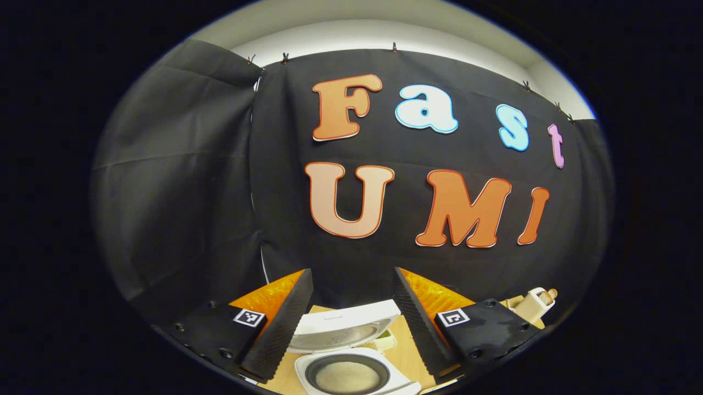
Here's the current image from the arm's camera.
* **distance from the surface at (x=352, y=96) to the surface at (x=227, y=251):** 83.8 cm.
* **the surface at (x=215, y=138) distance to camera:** 46.1 cm.
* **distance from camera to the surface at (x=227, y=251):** 54.1 cm.
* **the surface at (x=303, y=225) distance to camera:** 70.6 cm.
